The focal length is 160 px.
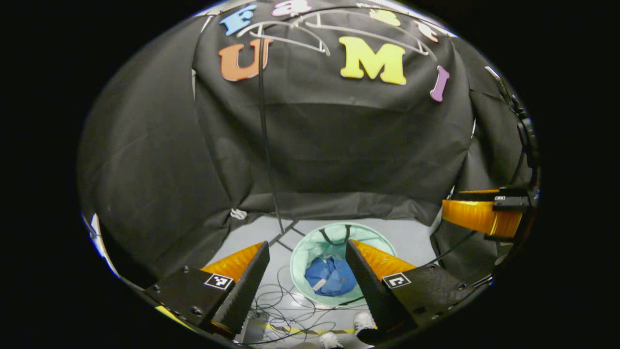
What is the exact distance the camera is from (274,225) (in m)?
0.972

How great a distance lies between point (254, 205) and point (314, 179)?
0.458 meters

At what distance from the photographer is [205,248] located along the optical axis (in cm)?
71.3

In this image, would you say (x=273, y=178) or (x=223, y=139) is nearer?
(x=223, y=139)

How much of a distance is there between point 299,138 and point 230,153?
400mm

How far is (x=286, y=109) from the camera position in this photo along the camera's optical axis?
2.038 feet

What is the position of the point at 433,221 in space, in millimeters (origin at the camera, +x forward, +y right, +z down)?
(830, 916, 380)

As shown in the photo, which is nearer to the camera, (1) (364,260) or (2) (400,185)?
(1) (364,260)

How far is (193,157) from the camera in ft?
2.032

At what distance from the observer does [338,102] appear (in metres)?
0.584

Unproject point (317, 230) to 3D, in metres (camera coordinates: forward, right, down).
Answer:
(0.508, 0.025, 0.210)

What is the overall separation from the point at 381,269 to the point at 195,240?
3.373ft

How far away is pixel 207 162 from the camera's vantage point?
2.320 feet

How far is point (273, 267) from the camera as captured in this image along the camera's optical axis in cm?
69.5

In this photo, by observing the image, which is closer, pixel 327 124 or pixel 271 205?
pixel 327 124

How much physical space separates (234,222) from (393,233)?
1069mm

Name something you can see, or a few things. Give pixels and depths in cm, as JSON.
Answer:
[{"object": "booth floor", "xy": [416, 237], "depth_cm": 77.9}]

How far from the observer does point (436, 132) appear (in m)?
0.579
